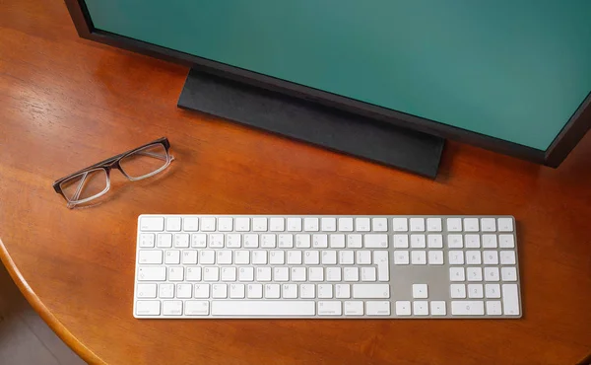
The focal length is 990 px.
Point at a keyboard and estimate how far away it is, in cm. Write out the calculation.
Location: (328, 267)
Edges: (136, 267), (517, 267)
Apparent size = 517 − 136 = 381 px
True size ≈ 41.6 cm
Depth = focal length × true size ÷ apparent size = 990 × 41.6 ÷ 381 = 108.1 cm
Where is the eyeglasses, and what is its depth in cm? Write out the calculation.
Location: (121, 162)
Edges: (57, 192), (169, 148)
Apparent size = √((169 − 57)² + (192 − 148)²) = 120 px
True size ≈ 13.6 cm
Depth = focal length × true size ÷ apparent size = 990 × 13.6 ÷ 120 = 112.2 cm
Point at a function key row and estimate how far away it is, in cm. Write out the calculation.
Location: (326, 225)
Edges: (140, 225), (512, 225)
Apparent size = 512 − 140 = 372 px
True size ≈ 41.2 cm
Depth = focal length × true size ÷ apparent size = 990 × 41.2 ÷ 372 = 109.6 cm
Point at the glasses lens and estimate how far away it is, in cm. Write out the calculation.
Location: (85, 185)
Edges: (63, 192), (106, 178)
Apparent size = √((106 − 63)² + (192 − 178)²) = 45 px
True size ≈ 5.1 cm
Depth = focal length × true size ÷ apparent size = 990 × 5.1 ÷ 45 = 112.2 cm
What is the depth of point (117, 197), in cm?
110.4
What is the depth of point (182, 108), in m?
1.134
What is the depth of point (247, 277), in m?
1.071
